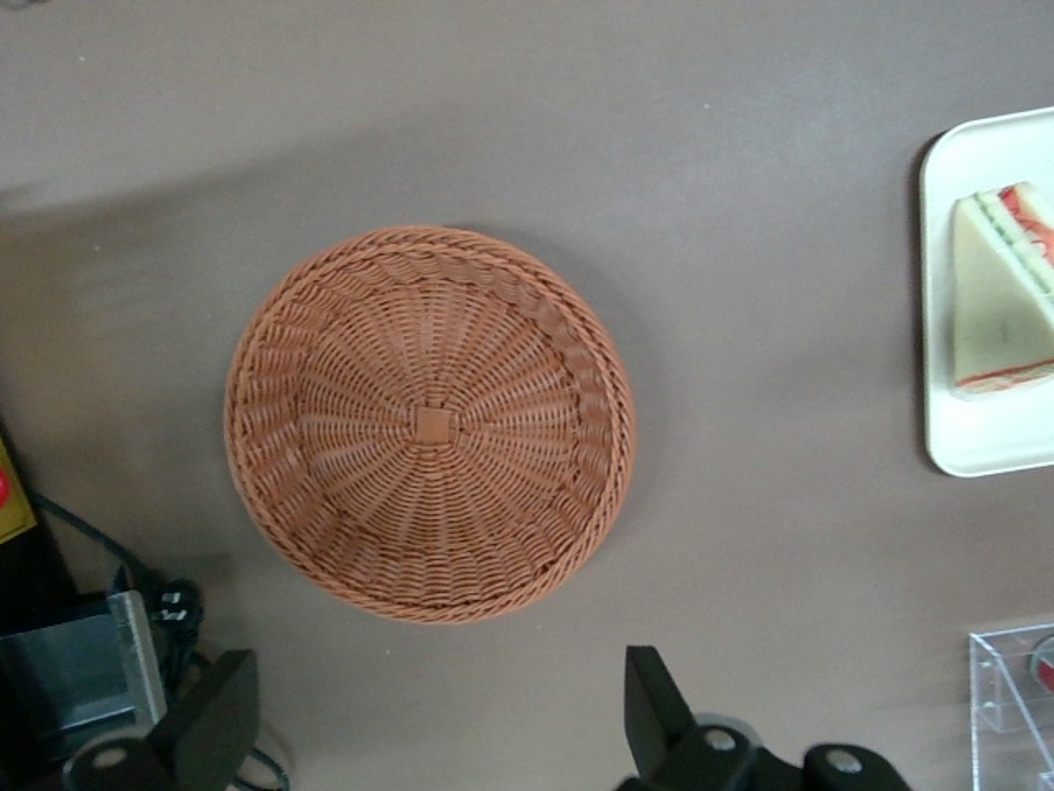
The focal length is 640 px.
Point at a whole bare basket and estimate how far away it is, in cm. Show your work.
Pixel: (429, 422)
Edges: (226, 424), (633, 424)
Apparent size = 633 - 226 = 407 px
Physical size: about 28.9 cm
Depth = focal length * physical size / apparent size = 640 * 28.9 / 407 = 45.4 cm
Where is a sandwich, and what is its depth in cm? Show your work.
Pixel: (995, 307)
Edges: (1002, 188), (1002, 389)
Apparent size = 389 - 188 = 201 px
Physical size: about 14.5 cm
Depth = focal length * physical size / apparent size = 640 * 14.5 / 201 = 46.2 cm
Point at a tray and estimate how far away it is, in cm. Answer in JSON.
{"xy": [947, 445], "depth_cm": 50.3}
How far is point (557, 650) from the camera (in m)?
0.553
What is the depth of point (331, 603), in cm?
54.7
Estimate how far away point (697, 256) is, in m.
0.476
